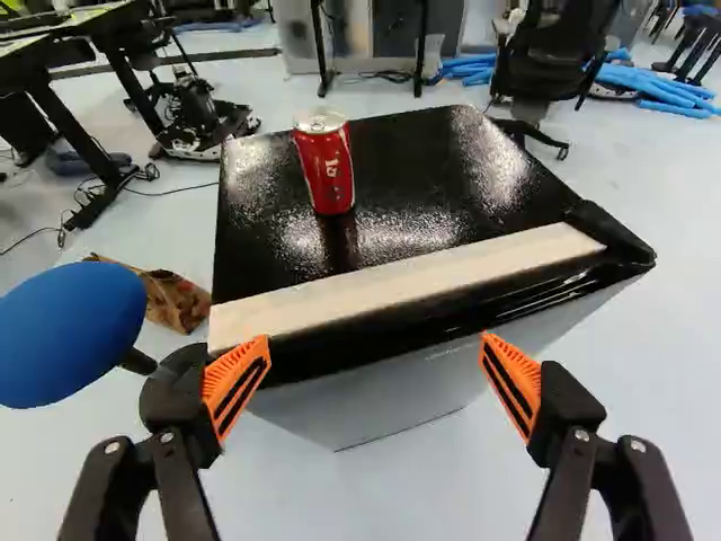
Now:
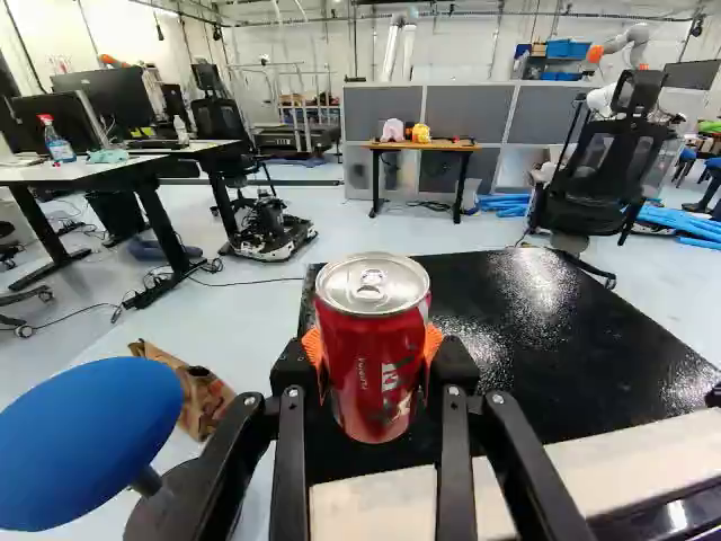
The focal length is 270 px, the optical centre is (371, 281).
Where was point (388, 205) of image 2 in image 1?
[339, 79]
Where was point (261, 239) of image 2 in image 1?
[194, 134]
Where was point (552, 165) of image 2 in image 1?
[520, 12]
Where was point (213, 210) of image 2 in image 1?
[127, 103]
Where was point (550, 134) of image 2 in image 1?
out of view
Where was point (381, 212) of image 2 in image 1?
[332, 89]
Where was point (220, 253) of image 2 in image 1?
[151, 156]
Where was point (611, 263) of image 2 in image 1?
[568, 132]
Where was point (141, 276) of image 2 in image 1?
[71, 194]
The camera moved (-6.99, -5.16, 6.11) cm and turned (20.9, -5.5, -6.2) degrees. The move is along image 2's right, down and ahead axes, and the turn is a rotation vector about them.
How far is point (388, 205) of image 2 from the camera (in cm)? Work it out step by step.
Same point in image 1: (339, 79)
Lens distortion: small
Without the rotation = (339, 79) rotated by (-20.9, 5.5, 6.2) degrees = (382, 204)
Disparity in x = 382 − 388 = -6 px, too small to triangulate
Depth by eye ≈ 316.8 cm
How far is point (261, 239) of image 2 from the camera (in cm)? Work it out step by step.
Same point in image 1: (194, 134)
Lens distortion: small
Without the rotation = (194, 134) rotated by (-20.9, 5.5, 6.2) degrees = (256, 235)
Disparity in x = 256 − 261 = -5 px, too small to triangulate
Depth by eye ≈ 204.5 cm
